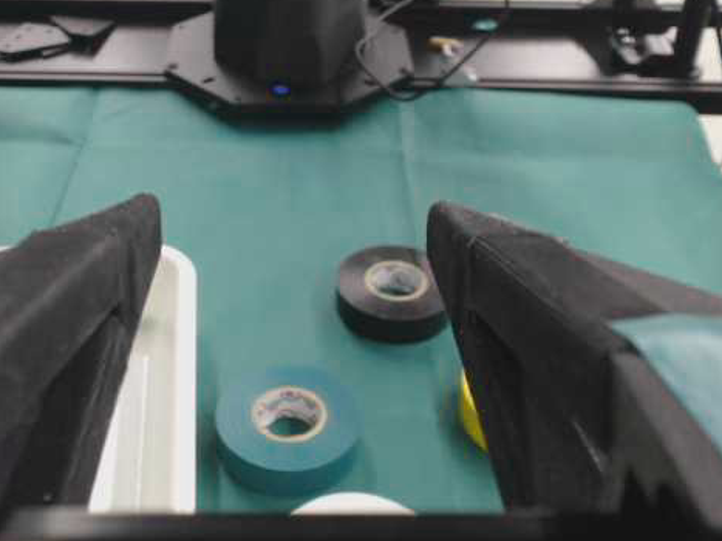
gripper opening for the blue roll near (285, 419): 0.070 metres.
